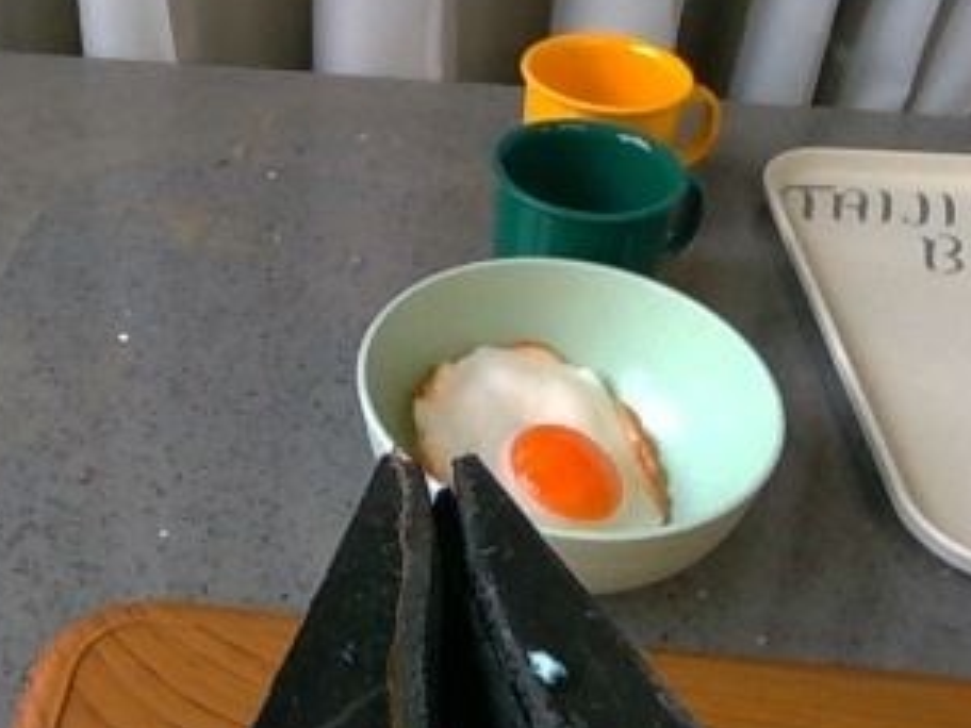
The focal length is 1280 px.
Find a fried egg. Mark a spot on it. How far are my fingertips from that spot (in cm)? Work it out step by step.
Where the fingertips would meet: at (419, 498), depth ≈ 10.2 cm
Fried egg: at (560, 442), depth ≈ 40.3 cm
Ahead = object depth - fingertip depth = 40.3 - 10.2 = 30.1 cm
Right of the fingertips ≈ 7.1 cm
Down from the fingertips ≈ 4.6 cm
Distance = sqrt(ahead^2 + right^2 + down^2) = sqrt(30.1^2 + 7.1^2 + 4.6^2) = 31.3 cm
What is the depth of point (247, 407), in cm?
45.8
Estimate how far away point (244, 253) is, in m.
0.544
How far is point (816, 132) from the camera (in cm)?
64.9
